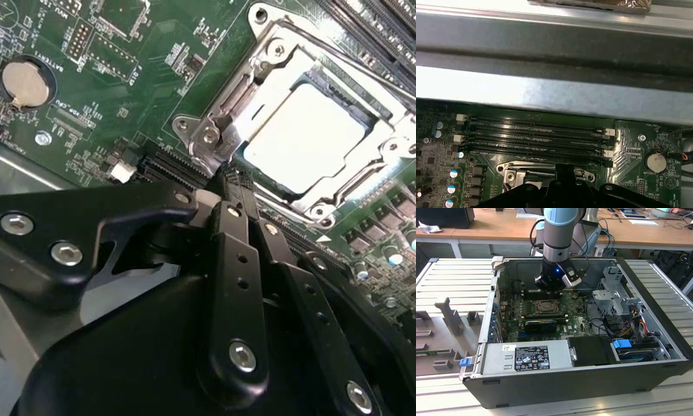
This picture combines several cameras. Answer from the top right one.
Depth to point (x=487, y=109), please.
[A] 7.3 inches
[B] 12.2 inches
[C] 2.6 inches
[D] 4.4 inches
A
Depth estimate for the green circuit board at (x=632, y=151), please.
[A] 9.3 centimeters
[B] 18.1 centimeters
B
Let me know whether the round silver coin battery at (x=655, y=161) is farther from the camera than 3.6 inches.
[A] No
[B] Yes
B
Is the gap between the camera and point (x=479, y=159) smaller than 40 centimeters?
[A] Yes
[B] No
A
